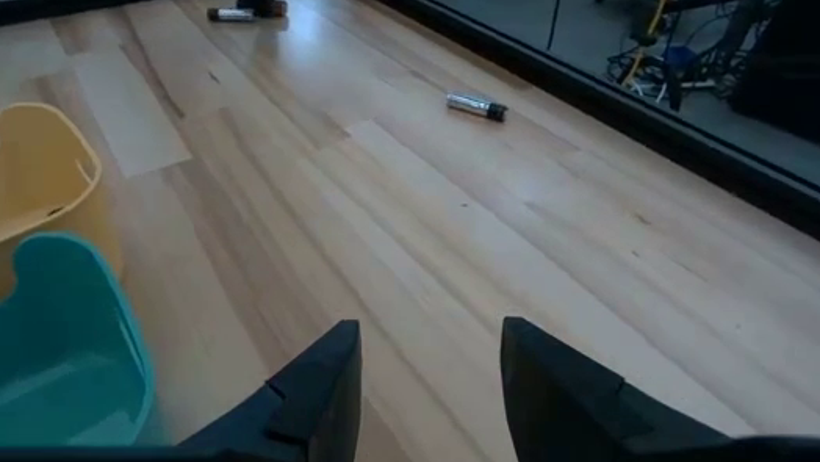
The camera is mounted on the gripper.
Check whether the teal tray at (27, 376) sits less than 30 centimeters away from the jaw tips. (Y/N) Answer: Y.
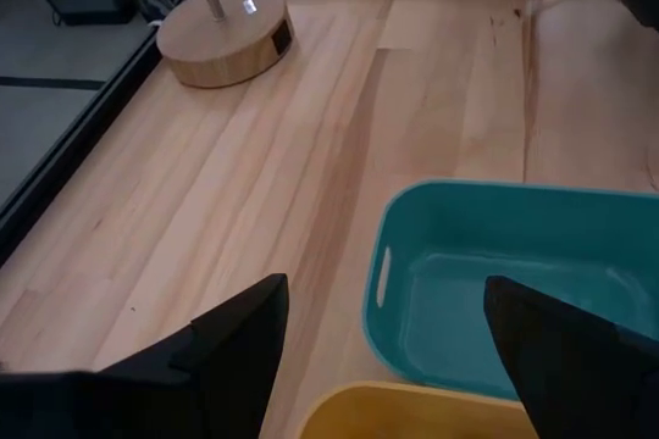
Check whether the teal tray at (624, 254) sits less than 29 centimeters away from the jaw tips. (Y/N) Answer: Y.
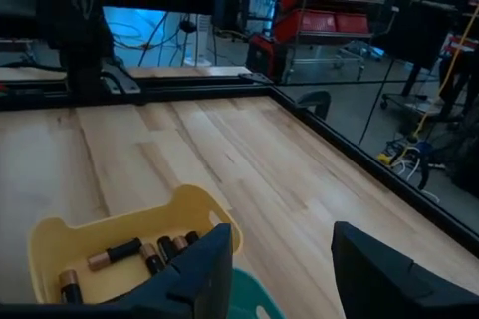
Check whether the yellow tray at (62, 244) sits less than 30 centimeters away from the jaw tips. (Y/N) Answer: Y.
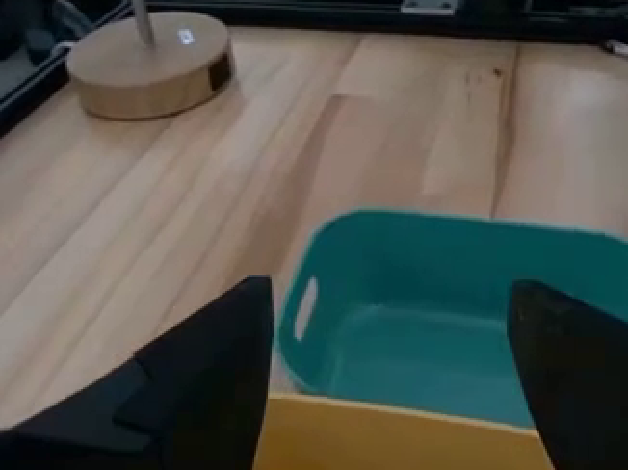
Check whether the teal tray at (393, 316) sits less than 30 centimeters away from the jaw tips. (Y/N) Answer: Y.
